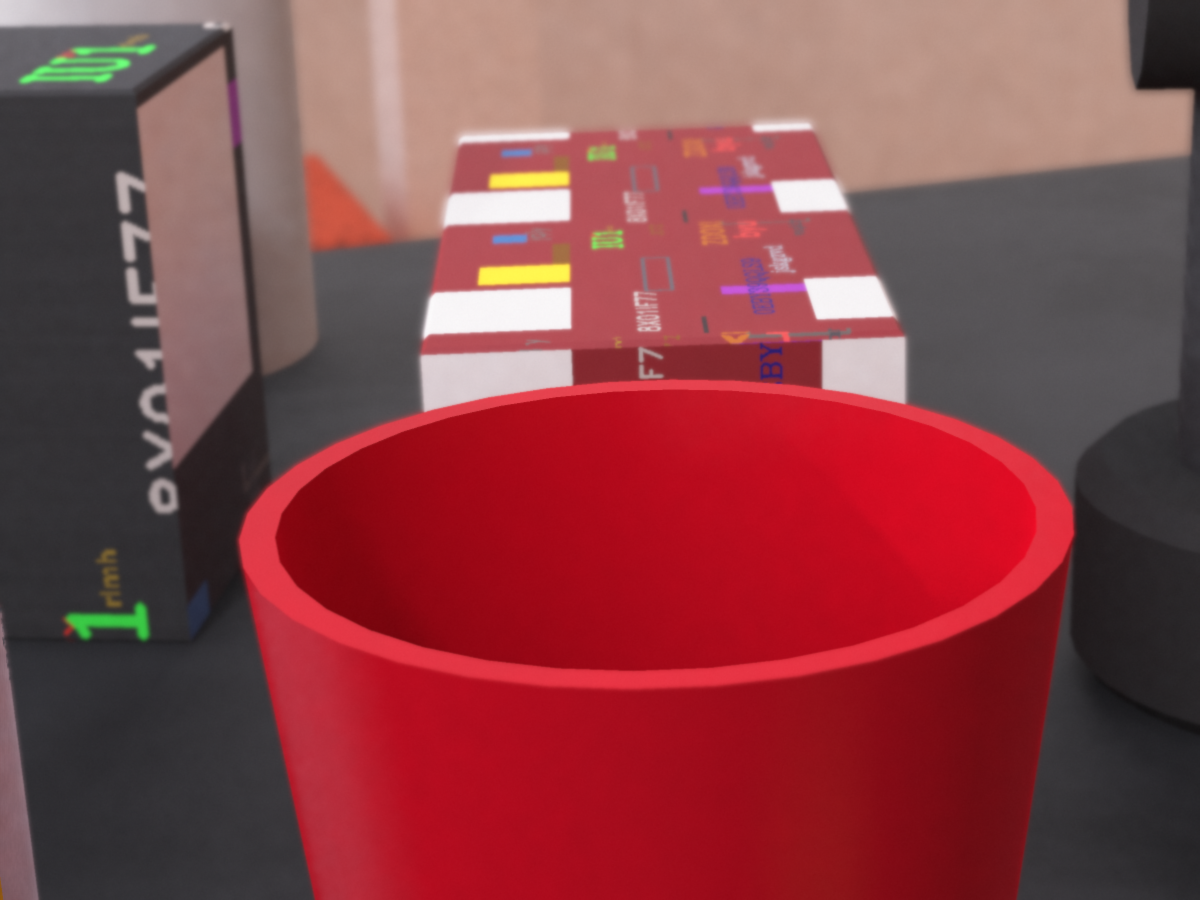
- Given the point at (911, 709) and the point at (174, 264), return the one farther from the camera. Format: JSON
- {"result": "point at (174, 264)"}
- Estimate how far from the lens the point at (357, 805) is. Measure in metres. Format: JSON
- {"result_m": 0.192}
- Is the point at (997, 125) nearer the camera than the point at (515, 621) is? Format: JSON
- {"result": false}
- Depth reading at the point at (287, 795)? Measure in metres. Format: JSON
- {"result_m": 0.361}
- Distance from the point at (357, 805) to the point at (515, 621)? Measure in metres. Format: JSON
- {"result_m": 0.050}
